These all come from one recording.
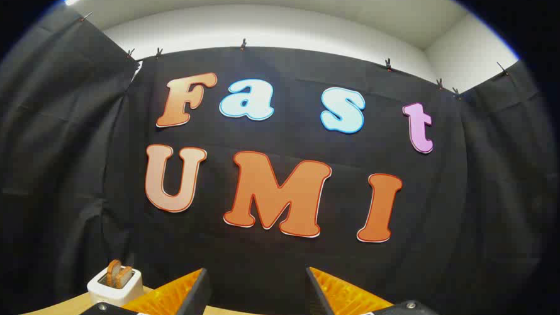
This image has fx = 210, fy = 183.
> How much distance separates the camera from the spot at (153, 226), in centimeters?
69.8 centimetres
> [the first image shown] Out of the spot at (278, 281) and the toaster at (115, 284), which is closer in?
the toaster at (115, 284)
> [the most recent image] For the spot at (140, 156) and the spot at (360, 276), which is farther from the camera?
the spot at (140, 156)
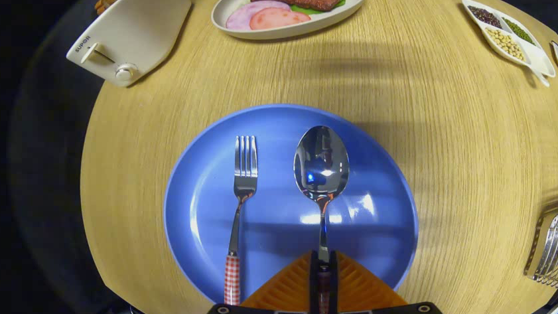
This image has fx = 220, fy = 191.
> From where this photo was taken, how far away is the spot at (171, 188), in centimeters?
17.2 centimetres
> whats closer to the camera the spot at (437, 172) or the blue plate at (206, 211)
the spot at (437, 172)
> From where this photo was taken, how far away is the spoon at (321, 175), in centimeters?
14.5 centimetres
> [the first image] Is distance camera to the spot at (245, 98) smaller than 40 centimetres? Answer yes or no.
no
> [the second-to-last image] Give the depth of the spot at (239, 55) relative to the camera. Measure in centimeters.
83.5 centimetres
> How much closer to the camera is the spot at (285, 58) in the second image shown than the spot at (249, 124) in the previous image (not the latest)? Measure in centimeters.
56.2 centimetres
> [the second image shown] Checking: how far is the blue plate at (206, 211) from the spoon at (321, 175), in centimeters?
11.2 centimetres
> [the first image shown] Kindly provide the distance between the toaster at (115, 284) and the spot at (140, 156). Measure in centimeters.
62.3 centimetres
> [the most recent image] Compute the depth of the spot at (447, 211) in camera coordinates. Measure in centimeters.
13.4 centimetres
